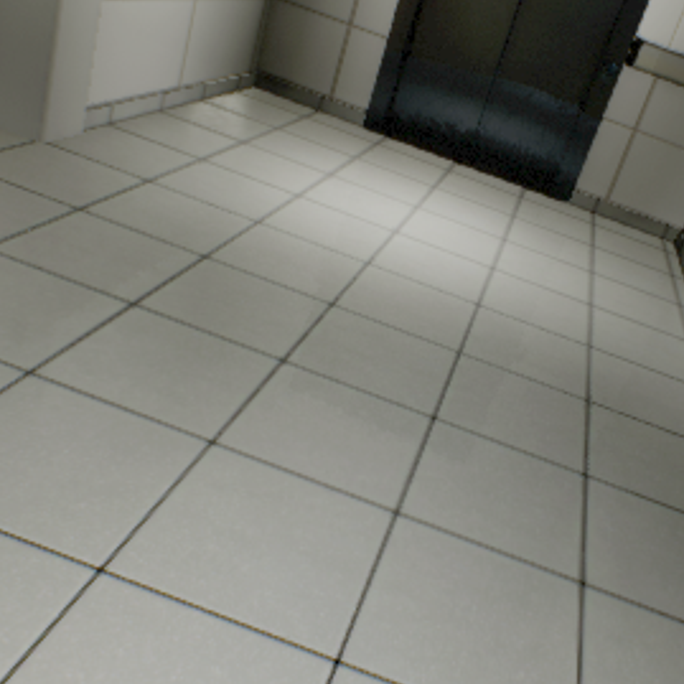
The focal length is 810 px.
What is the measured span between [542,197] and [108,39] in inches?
112

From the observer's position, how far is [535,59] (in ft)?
16.9

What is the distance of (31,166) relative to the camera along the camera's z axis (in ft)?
11.2

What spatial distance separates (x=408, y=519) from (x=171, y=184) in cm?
215

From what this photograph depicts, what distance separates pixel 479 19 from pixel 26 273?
3641 mm

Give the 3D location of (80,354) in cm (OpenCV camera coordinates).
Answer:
(-69, 3, 236)

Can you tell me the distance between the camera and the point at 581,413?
279cm

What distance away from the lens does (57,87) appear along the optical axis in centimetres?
360

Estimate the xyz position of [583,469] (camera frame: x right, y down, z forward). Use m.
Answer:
(0.76, 0.39, 2.47)

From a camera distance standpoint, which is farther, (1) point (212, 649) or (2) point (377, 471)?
(2) point (377, 471)

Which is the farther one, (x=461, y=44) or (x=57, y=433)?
(x=461, y=44)

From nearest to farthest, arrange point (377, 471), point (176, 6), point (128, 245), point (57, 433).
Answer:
point (57, 433) < point (377, 471) < point (128, 245) < point (176, 6)

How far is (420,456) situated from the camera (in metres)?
2.33

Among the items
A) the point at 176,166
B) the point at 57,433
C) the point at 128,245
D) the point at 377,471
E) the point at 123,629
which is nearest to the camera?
the point at 123,629

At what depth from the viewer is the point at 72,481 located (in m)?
1.92

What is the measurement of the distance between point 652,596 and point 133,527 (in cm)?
127

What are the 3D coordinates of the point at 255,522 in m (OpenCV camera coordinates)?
(-0.18, 0.41, 1.94)

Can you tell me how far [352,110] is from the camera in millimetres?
5534

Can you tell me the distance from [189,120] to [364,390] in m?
2.58

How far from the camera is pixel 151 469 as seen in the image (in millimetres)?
2020

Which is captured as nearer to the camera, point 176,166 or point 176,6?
point 176,166

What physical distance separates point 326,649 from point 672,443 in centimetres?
164

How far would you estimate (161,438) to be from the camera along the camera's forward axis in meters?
2.13
